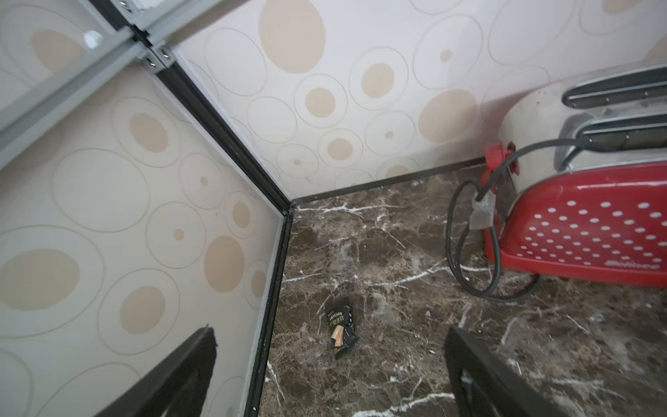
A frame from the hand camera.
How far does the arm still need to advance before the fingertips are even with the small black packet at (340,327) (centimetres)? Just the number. 20.6
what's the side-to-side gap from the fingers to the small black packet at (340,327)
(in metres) right by 0.016
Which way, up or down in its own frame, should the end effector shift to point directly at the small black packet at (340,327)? down
